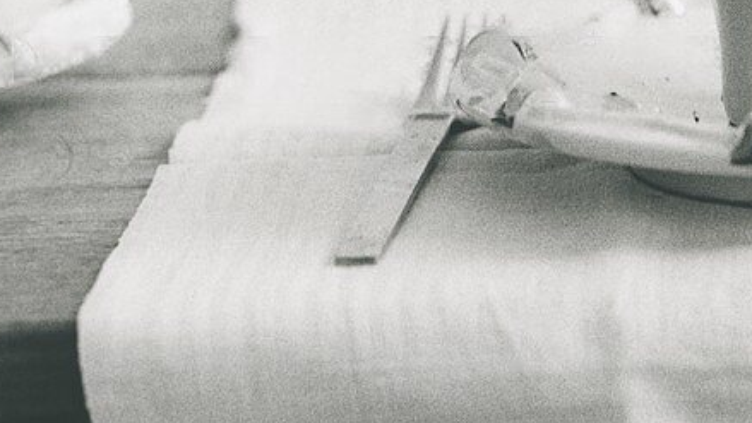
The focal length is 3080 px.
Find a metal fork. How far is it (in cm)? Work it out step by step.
Pixel: (408, 153)
Opposite edges: (355, 266), (471, 17)
Apparent span = √((471 − 355)² + (266 − 17)²) = 275 px
Actual span ≈ 7.3 cm
Depth = focal length × actual span / apparent span = 3080 × 7.3 / 275 = 81.8 cm
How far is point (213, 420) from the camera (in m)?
0.739
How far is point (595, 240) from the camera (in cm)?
77.0
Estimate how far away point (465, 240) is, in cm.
77.5
